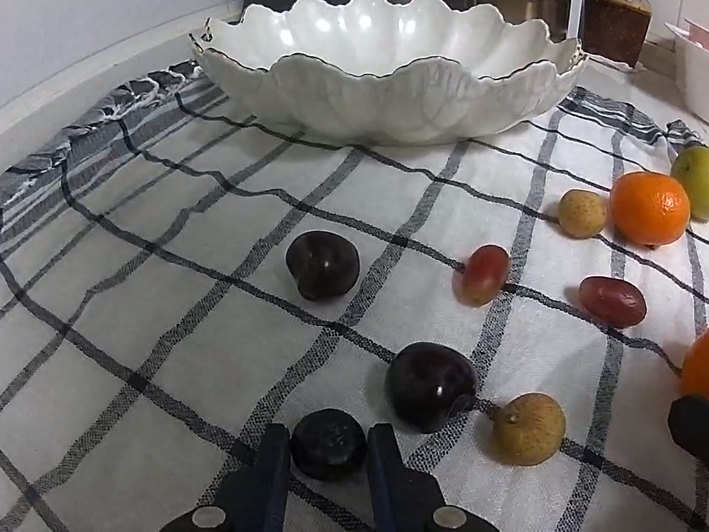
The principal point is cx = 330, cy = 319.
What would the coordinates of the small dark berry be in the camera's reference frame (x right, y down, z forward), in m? (0.000, 0.033, 0.120)
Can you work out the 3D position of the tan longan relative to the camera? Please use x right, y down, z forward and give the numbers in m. (0.058, 0.030, 0.113)
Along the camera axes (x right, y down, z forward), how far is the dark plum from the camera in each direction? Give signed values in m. (0.029, 0.017, 0.122)
